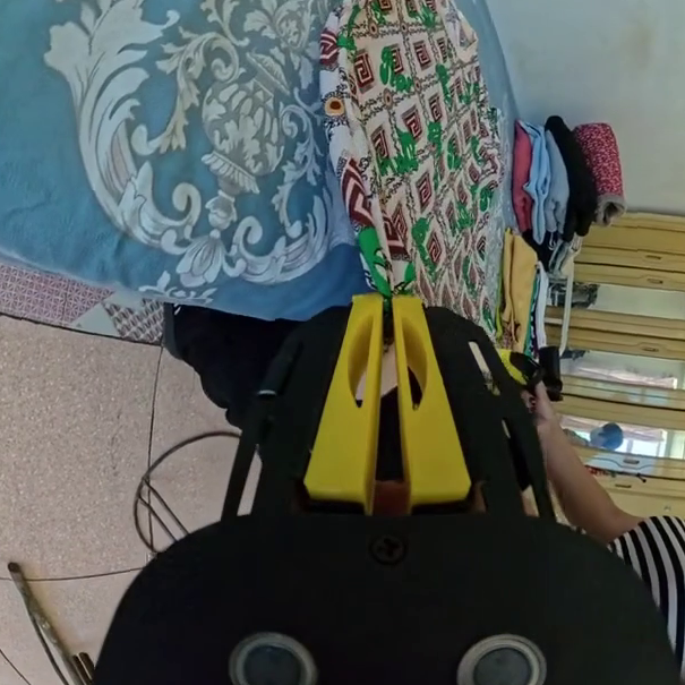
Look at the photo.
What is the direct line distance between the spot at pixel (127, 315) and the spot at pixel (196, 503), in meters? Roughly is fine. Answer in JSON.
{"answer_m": 0.51}
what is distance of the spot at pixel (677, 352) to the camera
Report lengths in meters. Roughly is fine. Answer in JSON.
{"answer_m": 1.00}
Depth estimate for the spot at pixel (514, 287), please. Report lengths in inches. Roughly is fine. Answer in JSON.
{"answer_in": 31}
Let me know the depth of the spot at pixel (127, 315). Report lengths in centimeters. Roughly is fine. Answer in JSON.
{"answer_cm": 56}
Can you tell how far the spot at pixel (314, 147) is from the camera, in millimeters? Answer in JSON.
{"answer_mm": 216}
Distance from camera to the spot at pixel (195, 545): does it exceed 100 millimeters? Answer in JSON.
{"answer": false}
